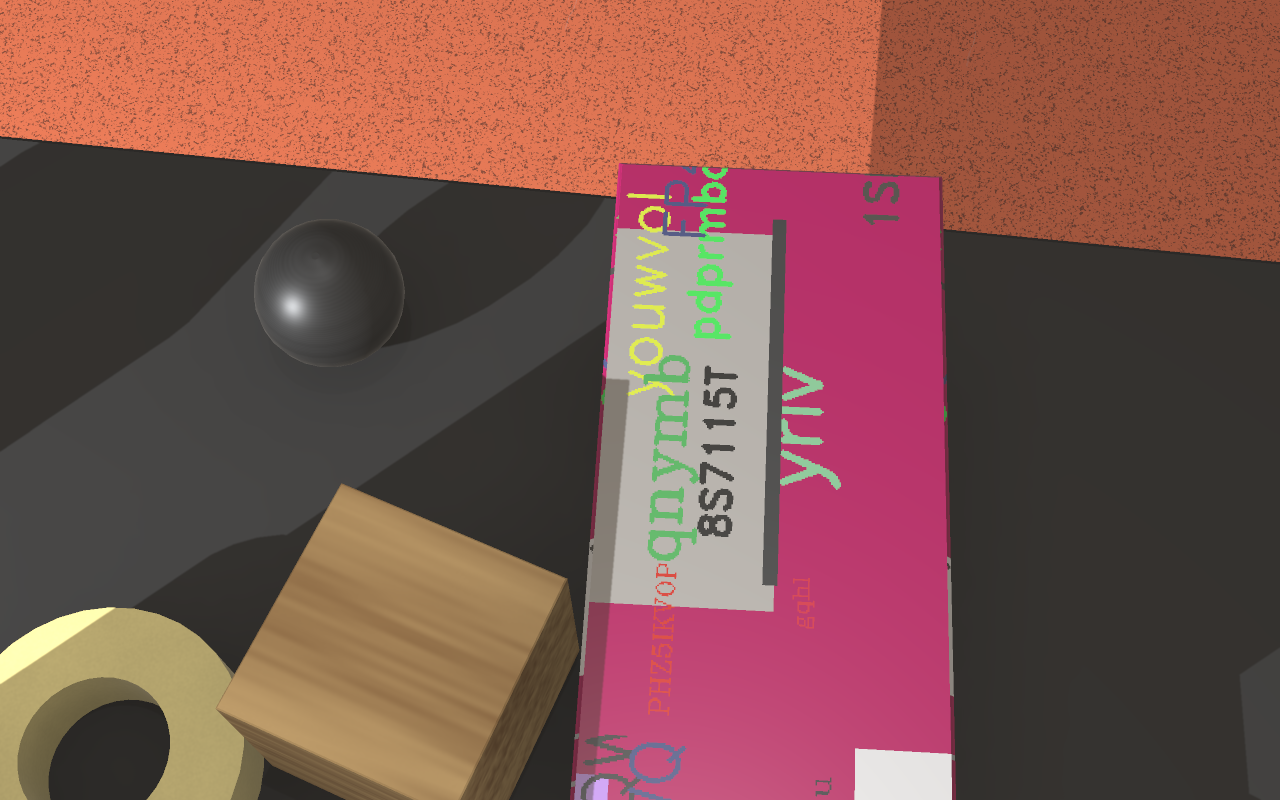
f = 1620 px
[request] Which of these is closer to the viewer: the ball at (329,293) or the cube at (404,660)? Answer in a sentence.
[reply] The nearer one is the cube.
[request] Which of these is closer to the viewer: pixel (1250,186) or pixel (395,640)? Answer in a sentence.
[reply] The nearer one is pixel (395,640).
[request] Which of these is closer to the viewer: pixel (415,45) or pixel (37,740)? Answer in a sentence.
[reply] The nearer one is pixel (37,740).
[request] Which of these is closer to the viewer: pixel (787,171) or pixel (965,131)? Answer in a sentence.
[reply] The nearer one is pixel (787,171).
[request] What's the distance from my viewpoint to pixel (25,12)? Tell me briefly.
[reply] Depth: 146.7 cm.
